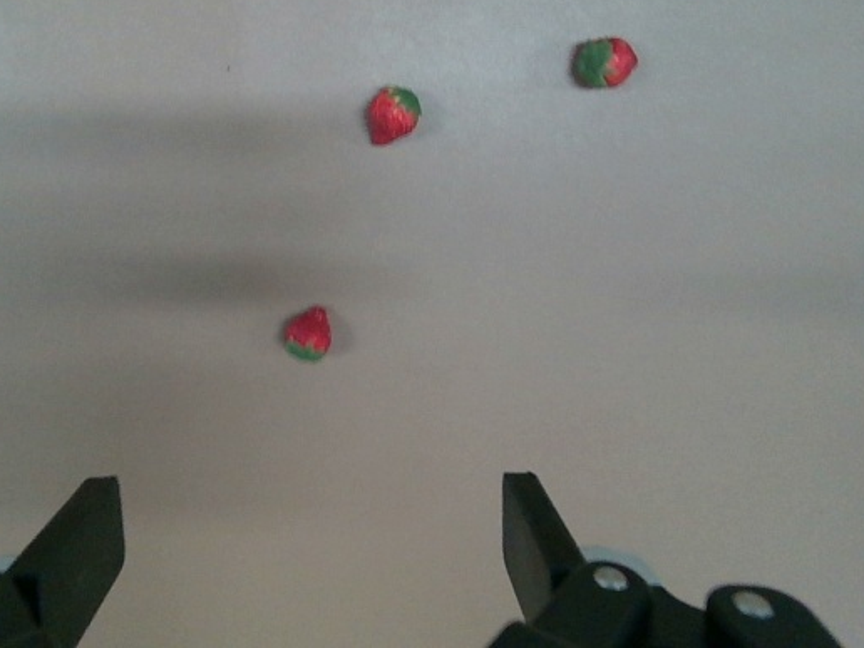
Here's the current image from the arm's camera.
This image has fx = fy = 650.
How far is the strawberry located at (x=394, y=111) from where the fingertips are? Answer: Looks like 10.6 in.
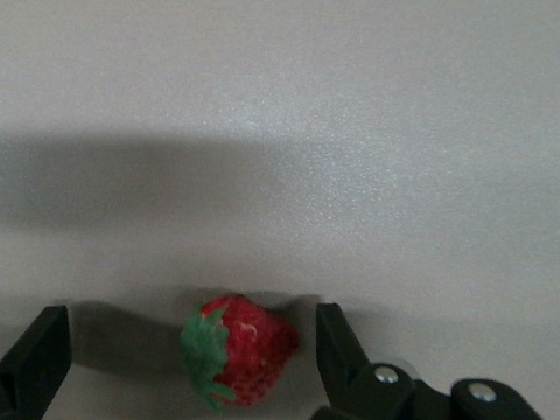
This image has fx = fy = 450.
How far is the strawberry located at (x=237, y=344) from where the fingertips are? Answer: Looks like 1.7 in.
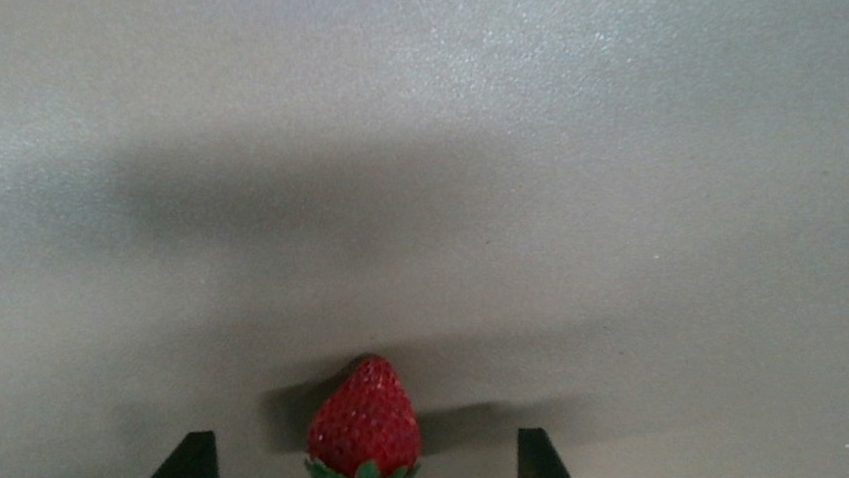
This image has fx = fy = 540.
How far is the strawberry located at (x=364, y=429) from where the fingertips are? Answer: Looks like 1.2 in.
